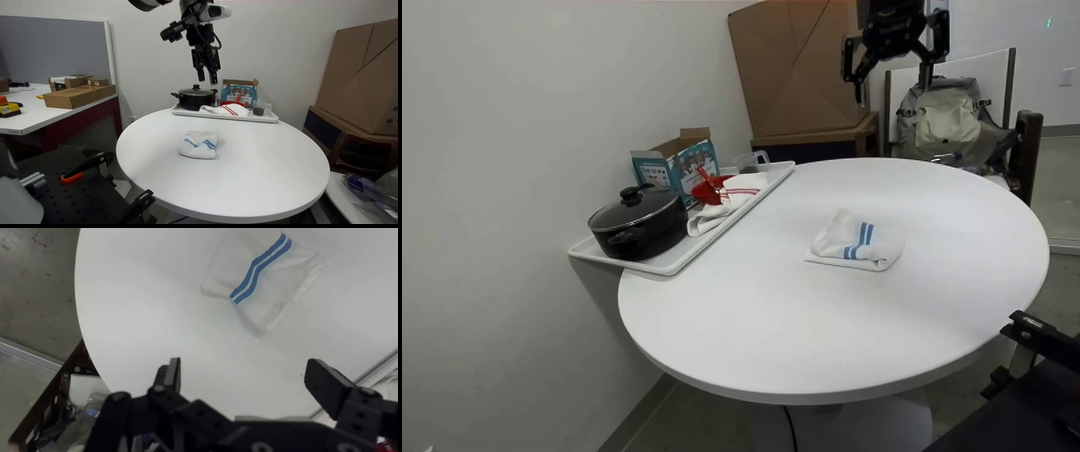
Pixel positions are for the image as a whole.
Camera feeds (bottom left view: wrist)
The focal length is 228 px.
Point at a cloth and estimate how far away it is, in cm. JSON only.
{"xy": [280, 280], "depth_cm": 39.7}
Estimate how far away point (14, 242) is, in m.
1.11
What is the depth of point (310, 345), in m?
0.47
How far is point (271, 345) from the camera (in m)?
0.48
